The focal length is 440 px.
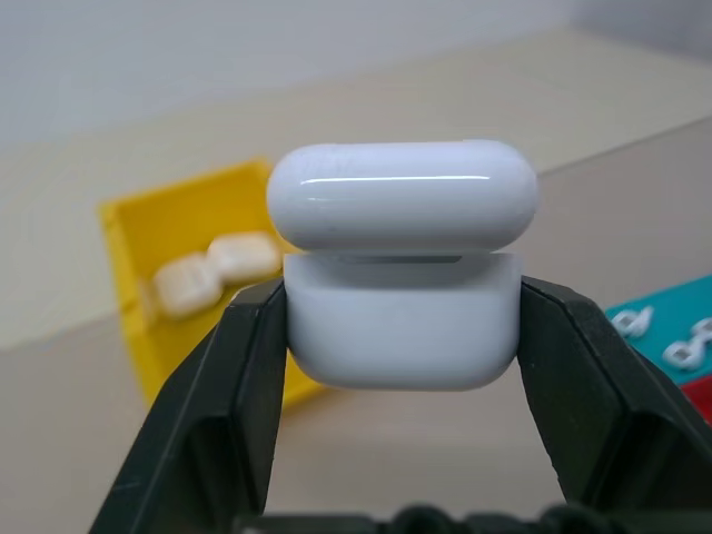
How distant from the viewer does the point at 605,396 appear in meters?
0.062

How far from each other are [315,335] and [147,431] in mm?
37

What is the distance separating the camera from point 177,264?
12.08 inches

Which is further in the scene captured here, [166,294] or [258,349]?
[166,294]

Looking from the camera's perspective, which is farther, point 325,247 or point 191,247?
point 191,247

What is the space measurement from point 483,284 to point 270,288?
4.3cm

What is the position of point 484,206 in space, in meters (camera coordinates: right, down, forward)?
(0.021, -0.010, 0.074)

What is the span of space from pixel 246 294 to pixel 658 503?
0.247ft

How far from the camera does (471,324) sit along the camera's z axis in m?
0.085

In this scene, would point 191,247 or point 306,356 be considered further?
point 191,247

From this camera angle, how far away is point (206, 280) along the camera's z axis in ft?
0.968

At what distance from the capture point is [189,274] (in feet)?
0.980

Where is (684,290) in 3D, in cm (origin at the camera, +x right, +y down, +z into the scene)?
(21.7, 1.6, 28.8)

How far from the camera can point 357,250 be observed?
3.22 inches

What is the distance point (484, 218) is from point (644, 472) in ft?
0.145

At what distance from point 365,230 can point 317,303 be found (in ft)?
0.066

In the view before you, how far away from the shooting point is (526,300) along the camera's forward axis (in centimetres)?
8.8

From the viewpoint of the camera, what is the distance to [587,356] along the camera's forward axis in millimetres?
66

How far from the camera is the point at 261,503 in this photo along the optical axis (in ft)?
0.229

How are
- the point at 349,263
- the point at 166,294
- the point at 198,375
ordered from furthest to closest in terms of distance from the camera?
1. the point at 166,294
2. the point at 349,263
3. the point at 198,375

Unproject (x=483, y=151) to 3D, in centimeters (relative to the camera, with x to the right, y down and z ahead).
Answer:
(2.2, -2.0, 7.7)

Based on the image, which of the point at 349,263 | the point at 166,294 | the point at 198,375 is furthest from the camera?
the point at 166,294
